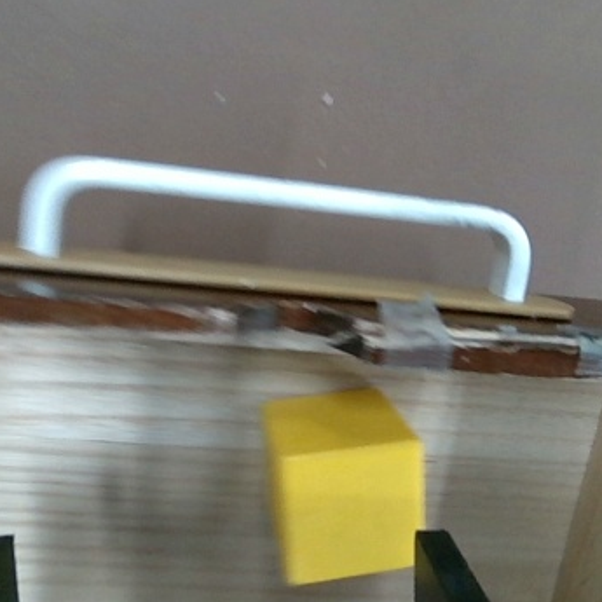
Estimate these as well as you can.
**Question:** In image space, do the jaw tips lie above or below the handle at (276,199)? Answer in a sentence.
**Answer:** The jaw tips appear below the handle at (276,199) in the image.

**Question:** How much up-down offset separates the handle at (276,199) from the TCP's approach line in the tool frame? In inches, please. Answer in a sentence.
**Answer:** From the hand camera's perspective, the handle at (276,199) is offset from the gripper centerline by 3.3 inches up.

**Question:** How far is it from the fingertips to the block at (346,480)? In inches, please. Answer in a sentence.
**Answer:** From the fingertips, the distance to the block at (346,480) comes to 2.6 inches.

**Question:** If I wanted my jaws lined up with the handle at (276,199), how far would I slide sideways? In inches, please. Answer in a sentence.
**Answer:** The side-to-side move that centers the gripper on the handle at (276,199) is 0.6 inches to the right.

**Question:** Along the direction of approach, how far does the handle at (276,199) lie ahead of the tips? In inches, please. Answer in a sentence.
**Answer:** Looking down the gripper's axis, the fingertips are behind the handle at (276,199) by 2.4 inches.

